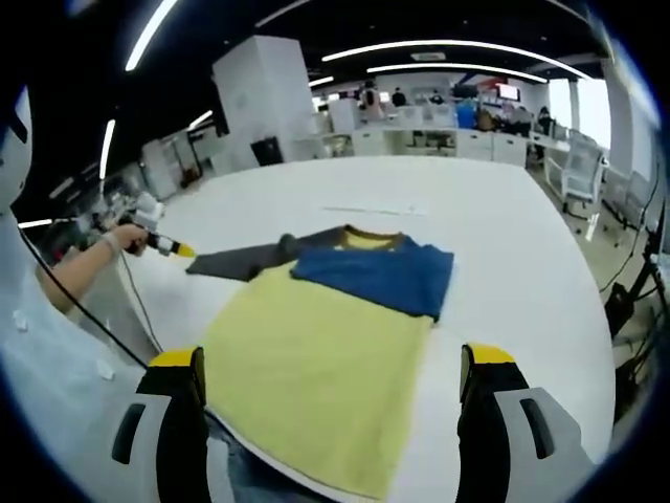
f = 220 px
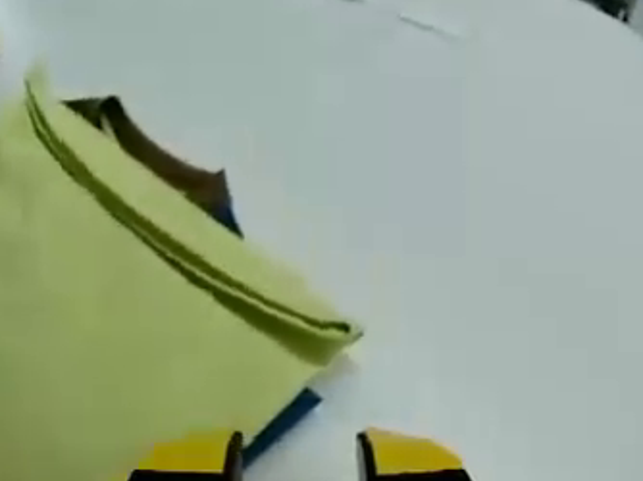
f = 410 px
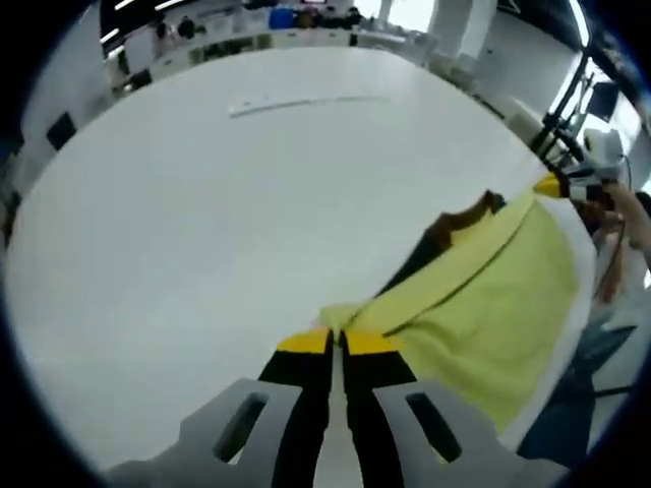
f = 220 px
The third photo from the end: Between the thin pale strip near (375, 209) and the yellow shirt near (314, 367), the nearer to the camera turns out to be the yellow shirt.
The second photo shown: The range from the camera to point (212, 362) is 156 mm.
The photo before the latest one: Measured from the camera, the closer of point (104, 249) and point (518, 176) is point (104, 249).
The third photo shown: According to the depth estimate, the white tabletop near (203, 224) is 168 mm from the camera.
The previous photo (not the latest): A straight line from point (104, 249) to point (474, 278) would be 191 mm long.
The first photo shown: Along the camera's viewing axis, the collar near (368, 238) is 473 mm out.
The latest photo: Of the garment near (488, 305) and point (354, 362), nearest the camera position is point (354, 362).
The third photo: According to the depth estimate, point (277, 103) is 290 mm from the camera.
